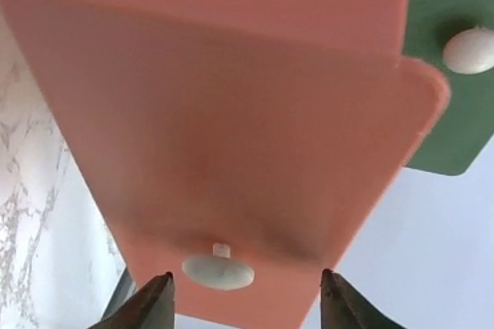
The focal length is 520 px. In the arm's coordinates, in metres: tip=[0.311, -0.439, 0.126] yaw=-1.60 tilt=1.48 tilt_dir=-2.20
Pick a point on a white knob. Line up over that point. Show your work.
White knob: at (474, 51)
Spot straight below the gripper: (217, 281)
Offset right in the picture: about 0.090 m
Offset up in the picture: about -0.027 m, ignoring height (the point only appears above the landing spot because of the viewpoint)
Picture right, in the arm's axes = (cos(yaw), sin(yaw)) = (cos(-1.60), sin(-1.60)) = (-0.029, -1.000)
Picture up, in the arm's axes = (-sin(yaw), cos(yaw)) = (1.000, -0.029)
Move = offset right * picture right + offset up * picture up = 0.090 * (-0.029, -1.000) + (-0.027) * (1.000, -0.029) = (-0.030, -0.089) m
New position = tip + move = (0.311, -0.439) + (-0.030, -0.089) = (0.281, -0.528) m
Length of the move = sqrt((-0.030)^2 + (-0.089)^2) = 0.094 m
Lined up to begin with (within 0.02 m)? 0.094 >= 0.02, so no
